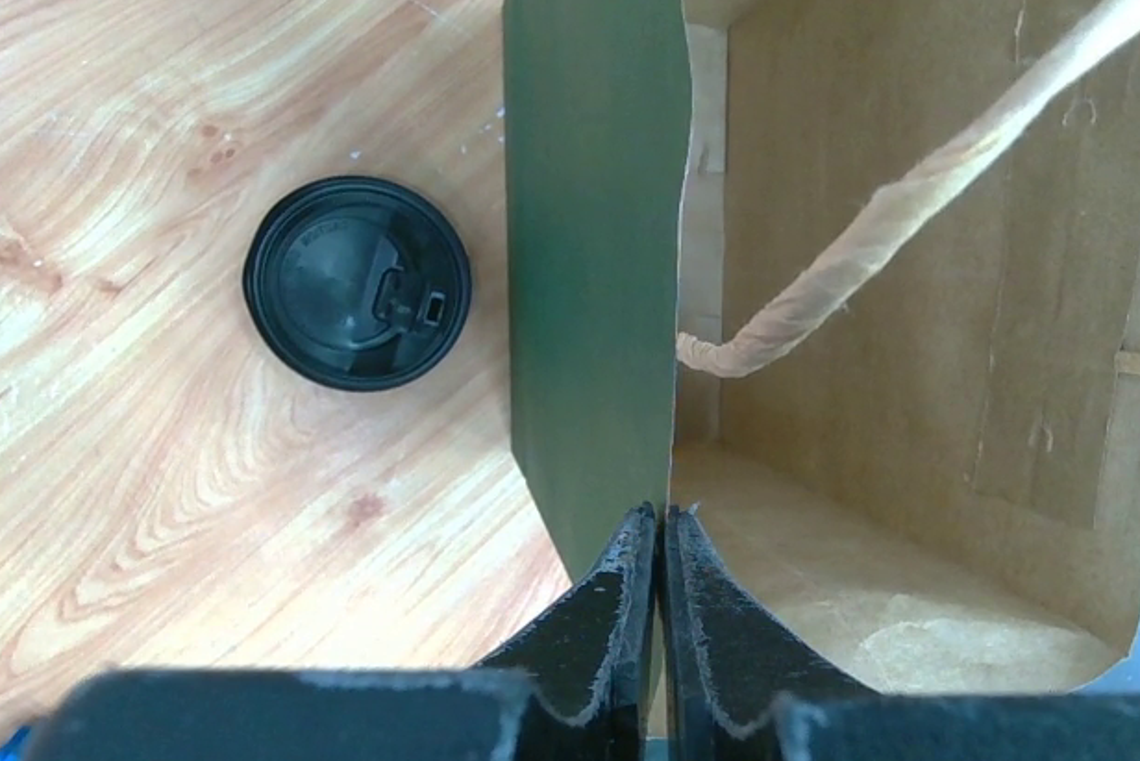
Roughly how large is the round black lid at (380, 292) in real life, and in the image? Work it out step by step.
Physical size ≈ 9.1 cm
Edge pixels: (254, 241), (461, 325)
Apparent size = √((461 − 254)² + (325 − 241)²) = 223 px
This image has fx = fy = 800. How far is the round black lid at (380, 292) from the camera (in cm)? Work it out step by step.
Distance from the camera = focal length × physical size / apparent size = 800 × 9.1 / 223 = 32.6 cm
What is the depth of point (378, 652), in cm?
39.1
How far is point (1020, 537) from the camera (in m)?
0.219
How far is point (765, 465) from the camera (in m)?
0.362
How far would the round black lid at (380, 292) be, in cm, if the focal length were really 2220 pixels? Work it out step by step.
Distance from the camera = focal length × physical size / apparent size = 2220 × 9.1 / 223 = 90.6 cm
